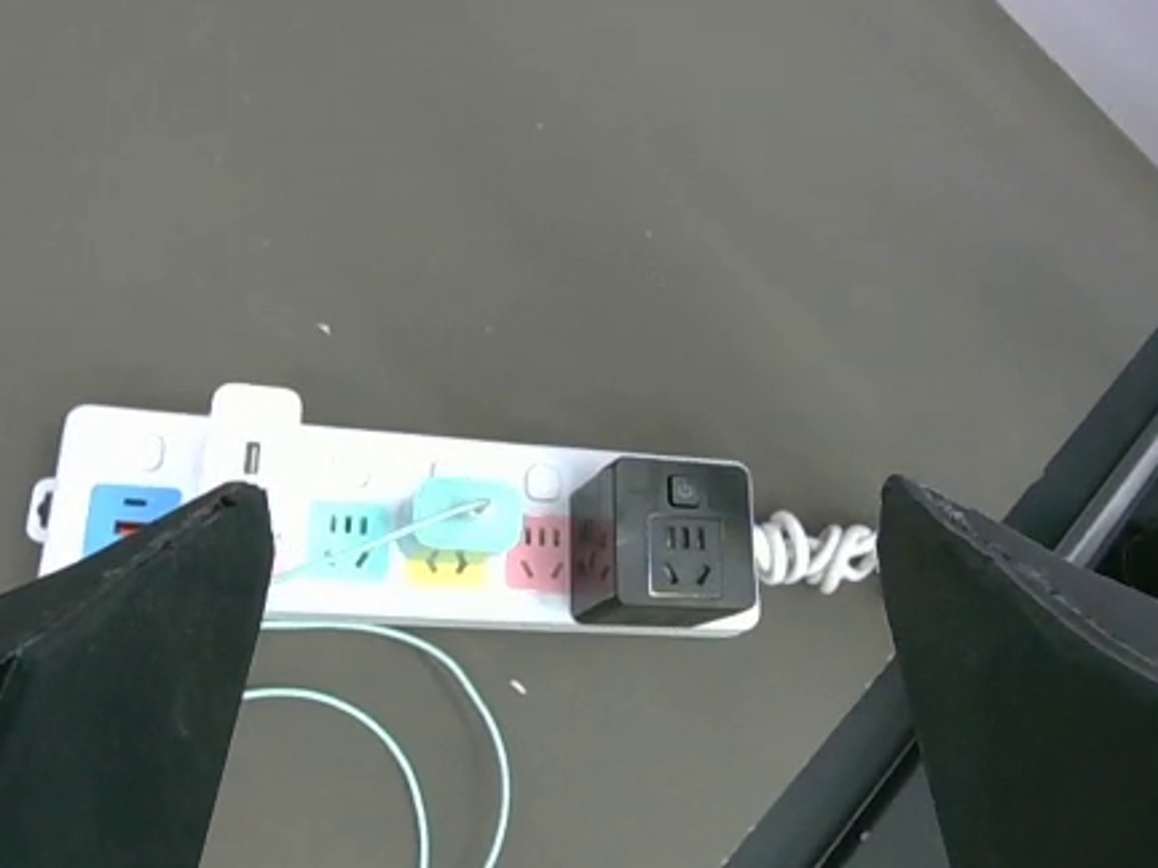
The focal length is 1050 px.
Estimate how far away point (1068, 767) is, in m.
0.09
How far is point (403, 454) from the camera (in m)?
0.45
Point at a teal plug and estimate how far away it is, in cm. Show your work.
Position in the image: (491, 529)
Endpoints: (467, 480), (467, 550)
Size in the image = 550 − 480 = 70 px
Real size ≈ 2.9 cm
Distance = focal length × real size / size in the image = 1050 × 2.9 / 70 = 43.5 cm
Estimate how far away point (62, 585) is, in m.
0.10
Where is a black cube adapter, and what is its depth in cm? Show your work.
Position in the image: (660, 523)
Endpoints: (574, 541), (749, 541)
Size in the image = 749 − 574 = 175 px
Real size ≈ 7.2 cm
Distance = focal length × real size / size in the image = 1050 × 7.2 / 175 = 43.2 cm
